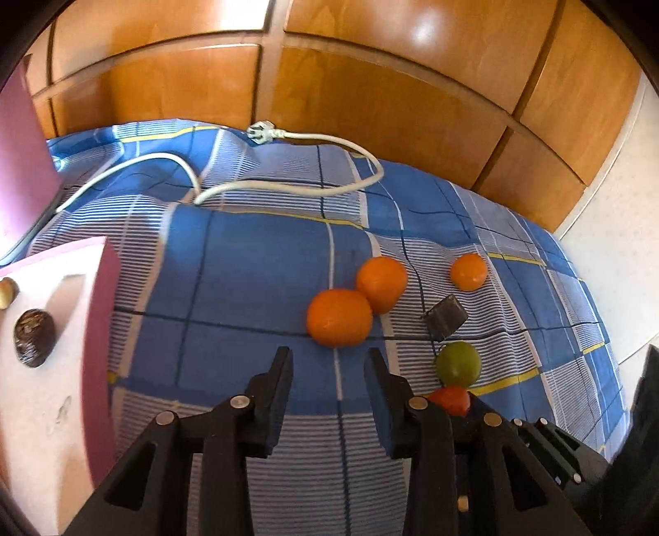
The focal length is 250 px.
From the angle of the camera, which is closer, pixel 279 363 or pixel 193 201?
pixel 279 363

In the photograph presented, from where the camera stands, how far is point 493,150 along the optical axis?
1.048ft

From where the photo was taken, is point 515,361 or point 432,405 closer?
point 432,405

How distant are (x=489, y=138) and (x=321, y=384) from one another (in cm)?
43.8

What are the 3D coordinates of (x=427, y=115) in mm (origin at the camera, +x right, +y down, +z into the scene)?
(145, -247, 282)

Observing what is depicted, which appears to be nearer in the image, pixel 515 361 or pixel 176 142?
pixel 515 361

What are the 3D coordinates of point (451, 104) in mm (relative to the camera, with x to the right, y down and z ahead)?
(180, -265, 263)

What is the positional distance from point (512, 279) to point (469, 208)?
4.90 inches

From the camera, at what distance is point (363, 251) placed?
204mm

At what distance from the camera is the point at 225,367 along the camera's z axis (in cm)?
13.2

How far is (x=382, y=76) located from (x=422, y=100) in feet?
0.22

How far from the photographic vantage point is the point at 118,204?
0.16 m

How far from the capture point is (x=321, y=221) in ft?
0.70

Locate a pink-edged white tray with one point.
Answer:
(54, 330)

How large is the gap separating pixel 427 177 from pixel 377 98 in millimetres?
131

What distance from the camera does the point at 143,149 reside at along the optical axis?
237 mm

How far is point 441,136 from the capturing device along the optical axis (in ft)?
1.01

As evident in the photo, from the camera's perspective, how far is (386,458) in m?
0.12
